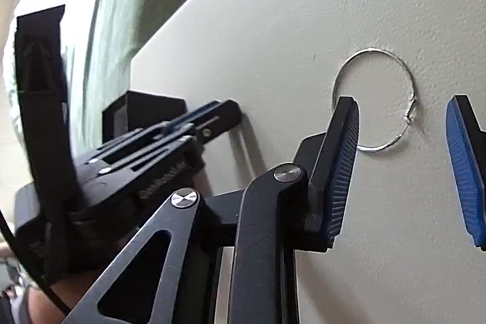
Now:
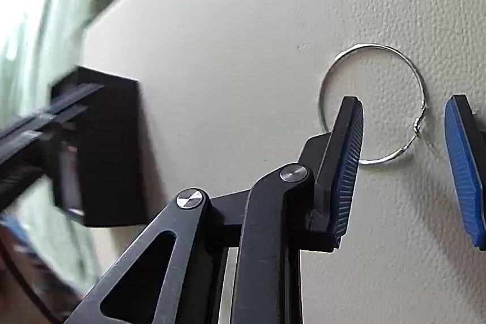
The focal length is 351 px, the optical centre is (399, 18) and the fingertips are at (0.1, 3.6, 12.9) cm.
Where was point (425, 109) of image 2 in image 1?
[414, 100]
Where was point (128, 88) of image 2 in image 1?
[174, 106]
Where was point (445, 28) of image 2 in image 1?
[428, 30]
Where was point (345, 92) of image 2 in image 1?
[351, 92]
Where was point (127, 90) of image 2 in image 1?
[172, 108]
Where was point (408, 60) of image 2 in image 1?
[399, 60]
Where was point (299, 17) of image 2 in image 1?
[311, 32]
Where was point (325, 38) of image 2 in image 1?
[333, 48]
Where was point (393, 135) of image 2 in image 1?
[391, 124]
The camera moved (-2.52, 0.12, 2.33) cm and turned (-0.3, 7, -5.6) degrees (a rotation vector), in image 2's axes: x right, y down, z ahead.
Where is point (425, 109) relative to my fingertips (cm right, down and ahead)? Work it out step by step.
Match in image 1: (414, 100)
Lens distortion: small
With the camera's turn undone = (414, 100) rotated by (0.3, -7, 5.6) degrees = (363, 97)
Shift in x = 363 − 425 = -62 px
Pixels from centre = 363 − 399 = -36 px
Depth = (focal length × move right − pixels from centre × move ahead) / shift = (351 × (-2.52) − (-36) × 2.33) / (-62) = (-884.52 − (-83.88)) / (-62) = -800.64 / (-62) = 12.9 cm
Right of the camera = (x − centre x) × depth / focal length = (425 − 399) × 12.9 / 351 = 1.0 cm
Down from the camera = (y − centre y) × depth / focal length = (109 − 18) × 12.9 / 351 = 3.3 cm
Offset = (right, down, depth) − fingertips = (1.0, 3.3, 12.9) − (0.1, 3.6, 12.9) = (0.9, -0.3, 0.0) cm
If I closed now, would that point be between the fingertips? yes
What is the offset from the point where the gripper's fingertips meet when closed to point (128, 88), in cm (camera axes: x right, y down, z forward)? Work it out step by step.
Match in image 1: (174, 106)
Lens distortion: too large to triangulate
Depth ≈ 20.6 cm
Right of the camera ≈ -20.9 cm
Down from the camera ≈ 5.4 cm
Offset = (right, down, depth) − fingertips = (-20.9, 5.4, 20.6) − (0.1, 3.6, 12.9) = (-21.0, 1.8, 7.7) cm
If I closed now, would that point be between the fingertips? no
